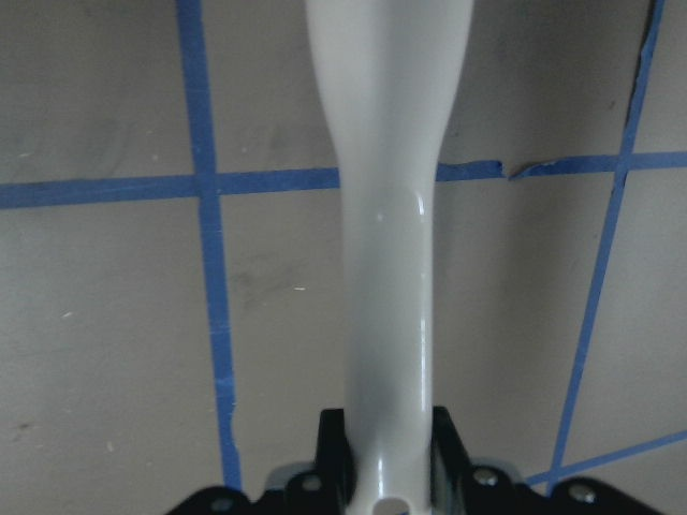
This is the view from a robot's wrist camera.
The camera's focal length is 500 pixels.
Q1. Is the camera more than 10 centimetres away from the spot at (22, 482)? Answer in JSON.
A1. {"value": true}

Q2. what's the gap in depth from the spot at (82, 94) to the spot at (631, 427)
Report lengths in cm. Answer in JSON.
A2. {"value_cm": 20.1}

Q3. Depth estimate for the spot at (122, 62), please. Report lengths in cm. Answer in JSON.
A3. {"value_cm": 19.2}

